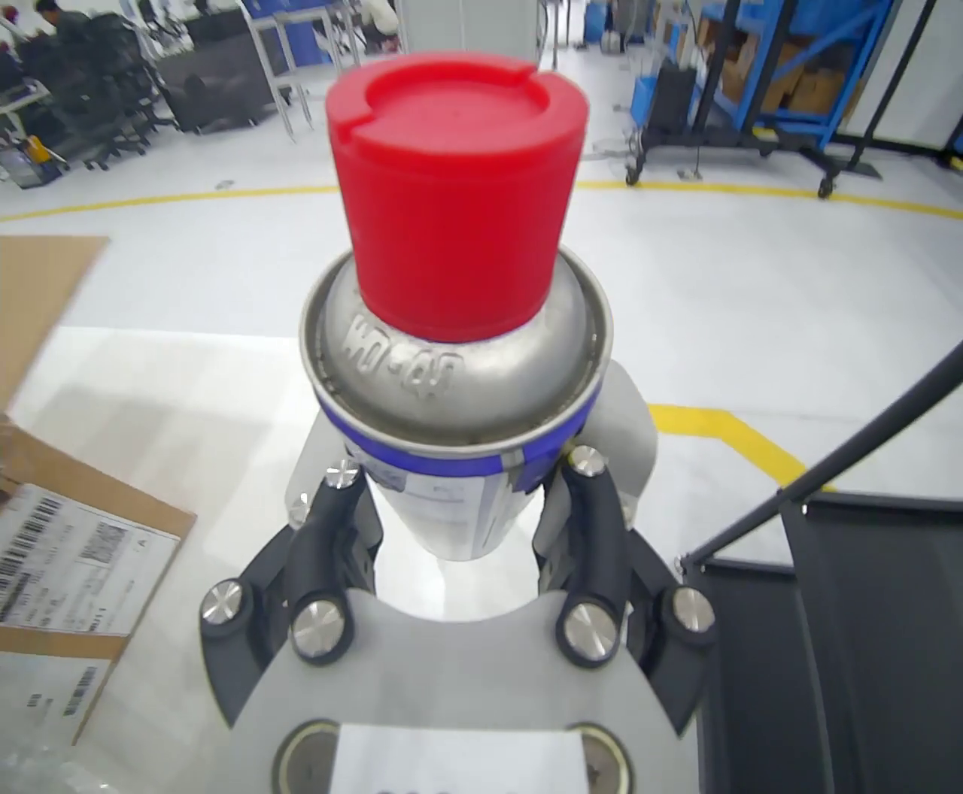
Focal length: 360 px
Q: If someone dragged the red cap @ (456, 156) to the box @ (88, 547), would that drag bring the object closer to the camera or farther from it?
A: farther
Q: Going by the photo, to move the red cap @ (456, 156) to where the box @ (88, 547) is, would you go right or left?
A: left
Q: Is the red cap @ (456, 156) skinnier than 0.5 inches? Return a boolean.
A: false
